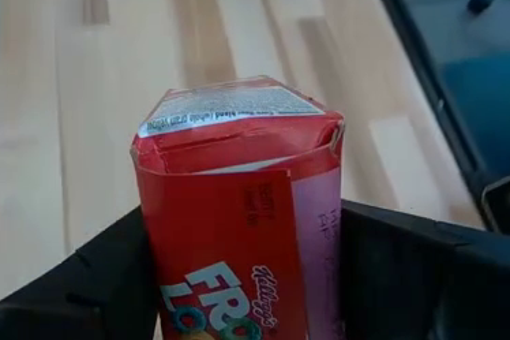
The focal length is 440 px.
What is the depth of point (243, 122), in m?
0.081
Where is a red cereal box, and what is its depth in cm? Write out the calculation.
Location: (236, 145)
Opposite edges: (150, 240), (337, 227)
Apparent size = sqrt((337 - 150)^2 + (240 - 227)^2) = 187 px
Physical size: about 3.6 cm
Distance = focal length * physical size / apparent size = 440 * 3.6 / 187 = 8.5 cm
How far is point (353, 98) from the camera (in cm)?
33.6
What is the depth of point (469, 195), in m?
0.306
